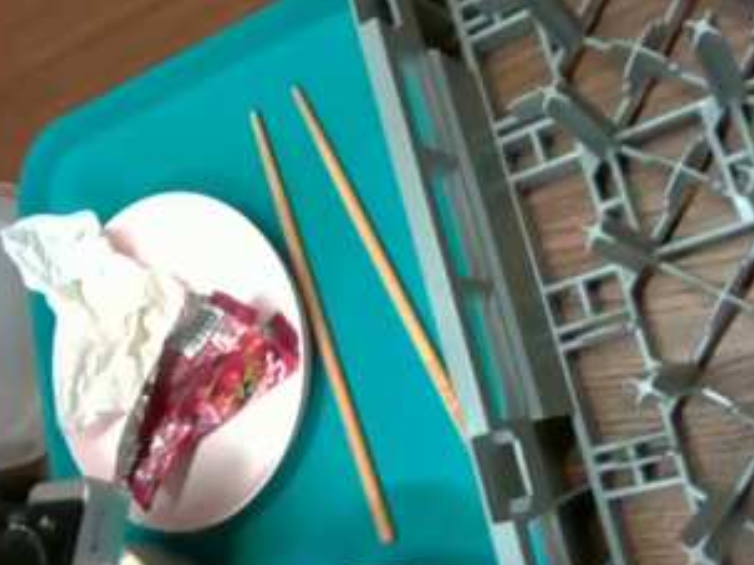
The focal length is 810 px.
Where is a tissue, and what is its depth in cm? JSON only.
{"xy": [113, 297], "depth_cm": 46.5}
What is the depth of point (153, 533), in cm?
46.9
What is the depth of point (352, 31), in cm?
42.7
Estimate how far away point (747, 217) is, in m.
0.317
